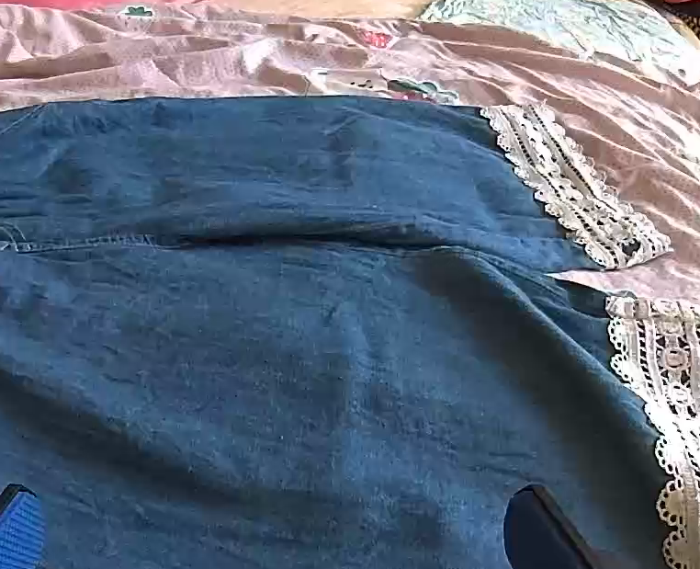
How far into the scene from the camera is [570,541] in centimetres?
8.3

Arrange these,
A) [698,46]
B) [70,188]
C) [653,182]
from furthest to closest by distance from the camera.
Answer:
1. [698,46]
2. [653,182]
3. [70,188]

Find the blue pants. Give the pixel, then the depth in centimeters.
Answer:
[251,378], 22.3 centimeters

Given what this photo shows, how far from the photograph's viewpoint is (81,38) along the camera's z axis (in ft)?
1.908

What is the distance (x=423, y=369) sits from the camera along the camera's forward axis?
23.3 cm

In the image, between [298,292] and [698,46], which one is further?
[698,46]

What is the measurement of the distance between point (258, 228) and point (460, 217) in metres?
0.123

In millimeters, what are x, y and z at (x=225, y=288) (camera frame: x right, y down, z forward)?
(-58, 1, 262)

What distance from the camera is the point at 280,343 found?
0.236 meters

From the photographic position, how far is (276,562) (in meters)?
0.173

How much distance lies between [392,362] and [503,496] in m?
0.072

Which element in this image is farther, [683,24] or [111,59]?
[683,24]

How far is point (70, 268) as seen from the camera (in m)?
0.269

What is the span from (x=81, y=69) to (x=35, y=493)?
1.614 feet

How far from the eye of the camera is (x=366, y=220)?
297 mm

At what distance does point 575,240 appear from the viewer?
0.333 metres

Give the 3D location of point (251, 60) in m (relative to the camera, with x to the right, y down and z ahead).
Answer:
(-0.090, -0.221, 0.520)

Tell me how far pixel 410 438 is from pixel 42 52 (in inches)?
24.18
